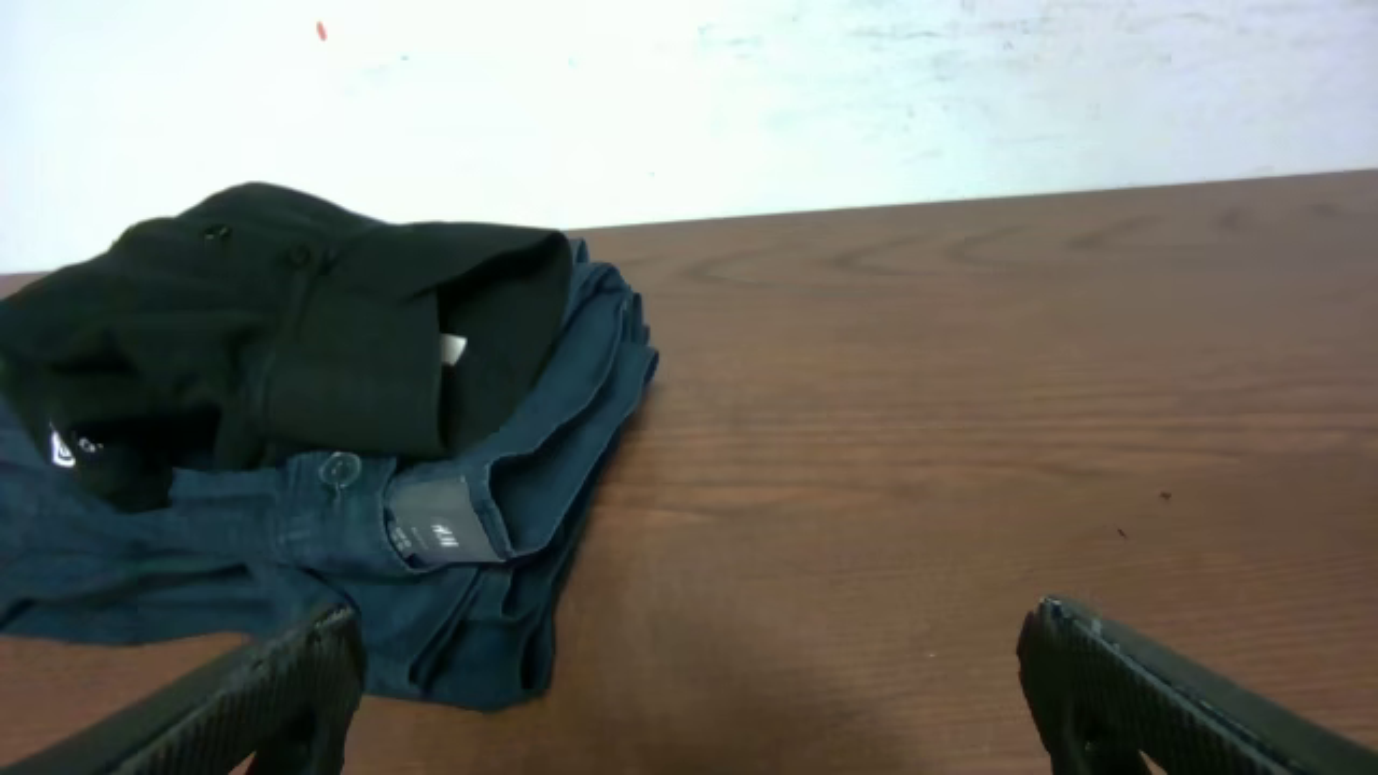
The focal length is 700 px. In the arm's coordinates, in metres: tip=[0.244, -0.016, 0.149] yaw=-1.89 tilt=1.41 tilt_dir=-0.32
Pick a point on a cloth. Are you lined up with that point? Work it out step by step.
Cloth: at (227, 347)
Where the gripper would land if it went straight down: below the picture
Gap right in the picture ~ -0.177 m
Gap up in the picture ~ 0.167 m
Picture right, in the arm's axes = (cos(yaw), sin(yaw)) = (cos(-1.89), sin(-1.89)) = (-0.314, -0.949)
Picture up, in the arm's axes = (-sin(yaw), cos(yaw)) = (0.949, -0.314)
Move = gap right * picture right + gap up * picture up = -0.177 * (-0.314, -0.949) + 0.167 * (0.949, -0.314) = (0.214, 0.116) m
New position = tip + move = (0.244, -0.016) + (0.214, 0.116) = (0.458, 0.100) m
Length of the move = sqrt(0.214**2 + 0.116**2) = 0.243 m
Lined up (within 0.02 m)? 0.243 >= 0.02, so no
